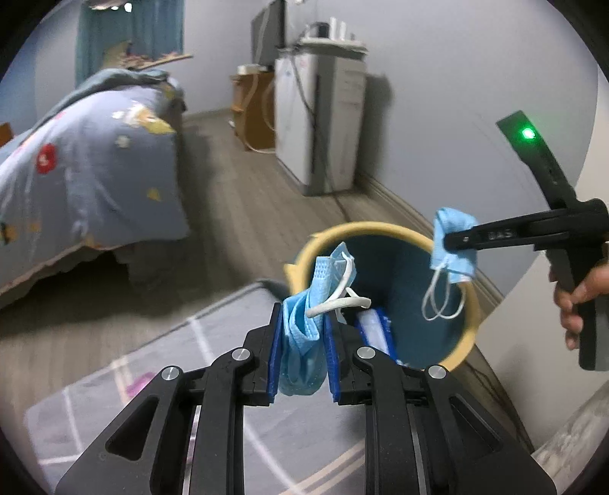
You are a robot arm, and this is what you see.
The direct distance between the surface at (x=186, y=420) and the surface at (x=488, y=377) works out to 26.3 inches.
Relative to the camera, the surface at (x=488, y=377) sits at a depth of 15.6 inches.
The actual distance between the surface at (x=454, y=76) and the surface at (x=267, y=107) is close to 41.9 inches.
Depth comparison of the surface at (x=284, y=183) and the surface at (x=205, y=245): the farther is the surface at (x=284, y=183).
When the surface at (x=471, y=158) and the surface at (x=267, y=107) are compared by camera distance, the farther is the surface at (x=267, y=107).
